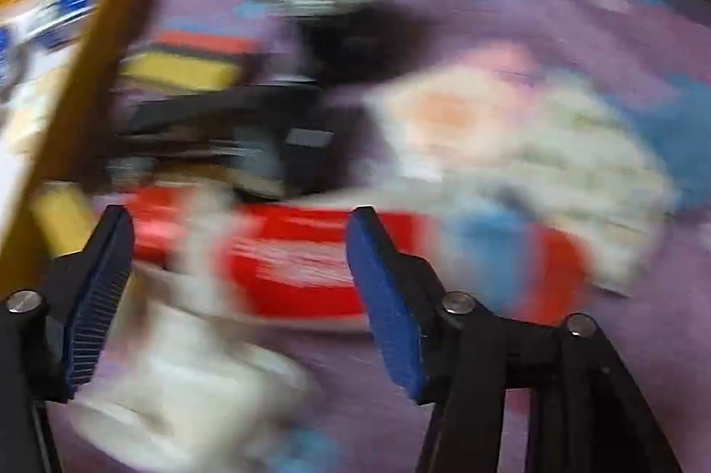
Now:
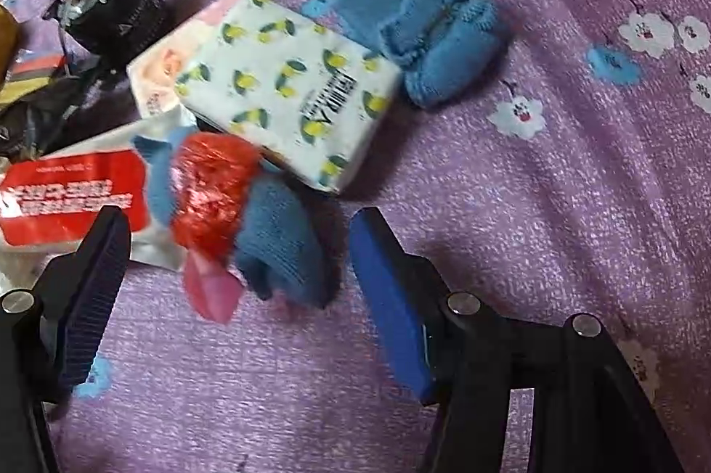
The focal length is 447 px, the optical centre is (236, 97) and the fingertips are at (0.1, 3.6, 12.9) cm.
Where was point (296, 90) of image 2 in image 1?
[615, 193]
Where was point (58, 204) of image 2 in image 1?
[337, 273]
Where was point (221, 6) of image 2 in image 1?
[514, 64]
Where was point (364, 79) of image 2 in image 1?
[657, 193]
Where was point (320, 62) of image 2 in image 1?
[629, 167]
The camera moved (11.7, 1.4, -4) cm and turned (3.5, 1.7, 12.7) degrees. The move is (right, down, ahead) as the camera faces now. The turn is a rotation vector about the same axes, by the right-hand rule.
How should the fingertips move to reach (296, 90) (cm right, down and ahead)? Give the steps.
Same point in image 1: (615, 193)
Lens distortion: too large to triangulate
Estimated depth ≈ 15.7 cm
Right of the camera = (x - centre x) × depth / focal length = (296 - 236) × 15.7 / 447 = 2.1 cm
Down from the camera = (y - centre y) × depth / focal length = (90 - 97) × 15.7 / 447 = -0.2 cm
From the fingertips = (right, down, depth) - fingertips = (2.1, -0.2, 15.7) - (0.1, 3.6, 12.9) = (2.0, -3.8, 2.8) cm
Between the fingers? no
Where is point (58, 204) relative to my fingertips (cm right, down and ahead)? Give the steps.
Same point in image 1: (337, 273)
Lens distortion: too large to triangulate
Estimated depth ≈ 17.6 cm
Right of the camera ≈ -7.6 cm
Down from the camera ≈ 4.6 cm
From the fingertips = (right, down, depth) - fingertips = (-7.6, 4.6, 17.6) - (0.1, 3.6, 12.9) = (-7.7, 1.0, 4.7) cm
Between the fingers? no
